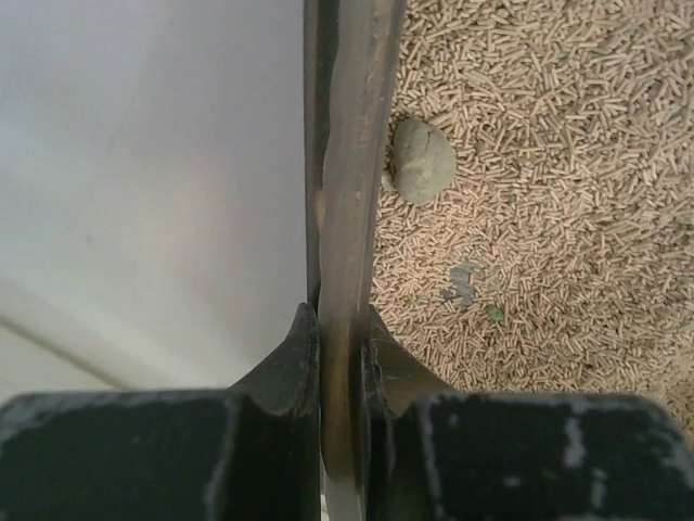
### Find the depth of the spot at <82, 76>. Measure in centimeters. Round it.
17

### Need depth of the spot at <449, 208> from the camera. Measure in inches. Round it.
7

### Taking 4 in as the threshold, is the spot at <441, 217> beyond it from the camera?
Yes.

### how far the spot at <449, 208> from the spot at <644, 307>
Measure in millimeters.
98

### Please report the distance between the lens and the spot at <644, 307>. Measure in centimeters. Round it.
18

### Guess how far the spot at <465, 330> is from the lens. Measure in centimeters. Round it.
19

